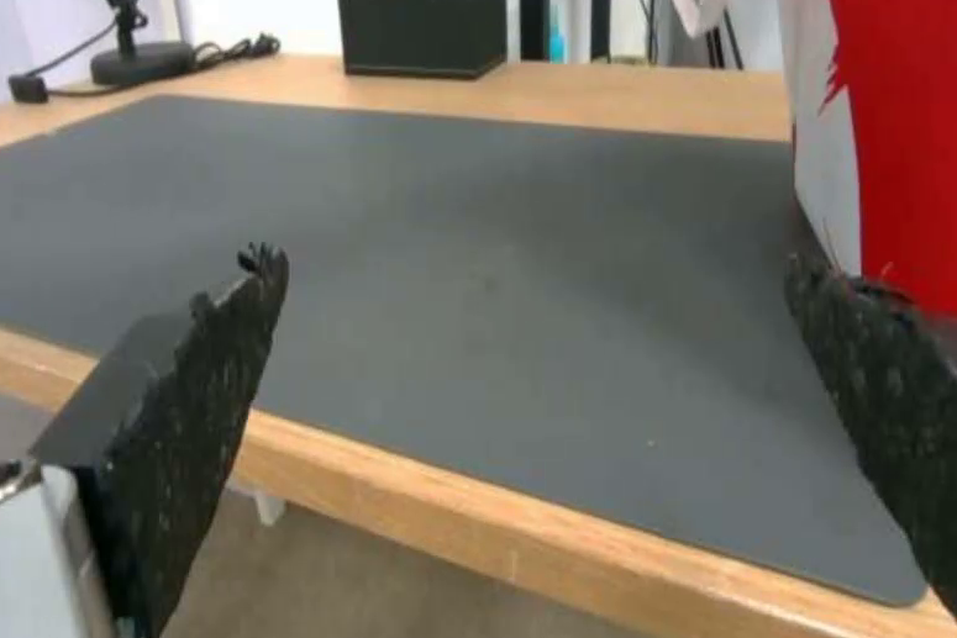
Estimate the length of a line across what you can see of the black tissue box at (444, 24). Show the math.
Real size ≈ 22.5 cm
Edges: (341, 29), (505, 22)
Apparent size = √((505 − 341)² + (29 − 22)²) = 164 px
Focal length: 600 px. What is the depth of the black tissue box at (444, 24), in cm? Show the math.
Depth = focal length × real size / apparent size = 600 × 22.5 / 164 = 82.3 cm
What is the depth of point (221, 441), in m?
0.098
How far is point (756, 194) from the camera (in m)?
0.457
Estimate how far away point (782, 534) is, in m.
0.227
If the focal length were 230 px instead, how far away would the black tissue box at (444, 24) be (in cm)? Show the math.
Depth = focal length × real size / apparent size = 230 × 22.5 / 164 = 31.6 cm
